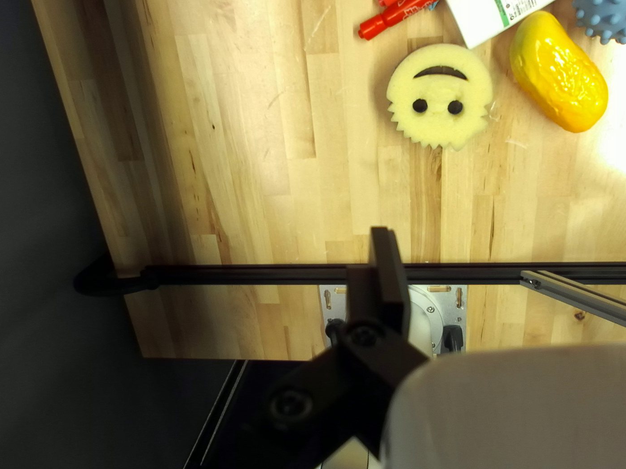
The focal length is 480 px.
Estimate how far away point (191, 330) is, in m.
0.688
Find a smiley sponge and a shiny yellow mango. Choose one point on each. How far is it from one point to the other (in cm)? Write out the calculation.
Smiley sponge: at (439, 86), depth ≈ 46.6 cm
Shiny yellow mango: at (559, 78), depth ≈ 43.7 cm
Gap across the image ≈ 10.3 cm
Depth gap = 46.6 - 43.7 = 2.9 cm
Total distance = sqrt(gap across the image^2 + depth gap^2) = sqrt(10.3^2 + 2.9^2) = 10.7 cm
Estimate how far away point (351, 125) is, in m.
0.529
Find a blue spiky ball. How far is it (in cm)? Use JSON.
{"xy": [619, 24], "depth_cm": 39.7}
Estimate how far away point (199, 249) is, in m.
0.627
